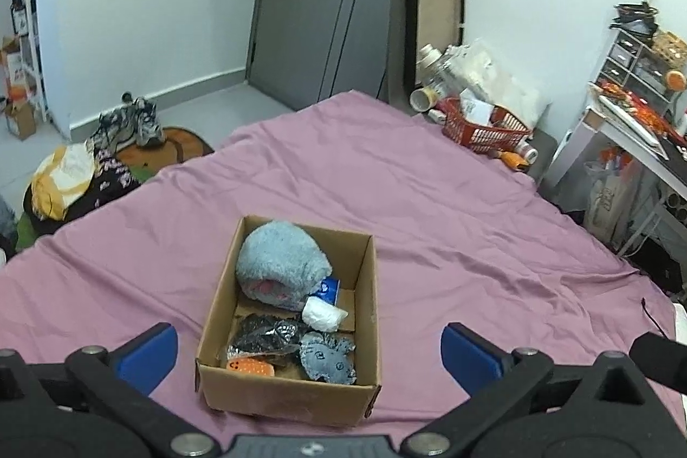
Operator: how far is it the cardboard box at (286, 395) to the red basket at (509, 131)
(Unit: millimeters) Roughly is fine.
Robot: About 751 millimeters.
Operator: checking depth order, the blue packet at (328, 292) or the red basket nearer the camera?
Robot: The blue packet.
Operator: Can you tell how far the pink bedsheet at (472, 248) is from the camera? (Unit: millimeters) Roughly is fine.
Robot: About 577 millimeters.
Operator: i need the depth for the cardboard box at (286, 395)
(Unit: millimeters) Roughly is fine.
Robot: About 306 millimeters.
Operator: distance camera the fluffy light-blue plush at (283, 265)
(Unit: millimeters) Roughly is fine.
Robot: About 392 millimeters.
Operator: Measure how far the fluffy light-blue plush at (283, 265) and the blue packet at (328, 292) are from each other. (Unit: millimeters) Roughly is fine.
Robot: About 81 millimeters.
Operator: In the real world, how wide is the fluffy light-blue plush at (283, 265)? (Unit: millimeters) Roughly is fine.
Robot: About 86 millimeters.
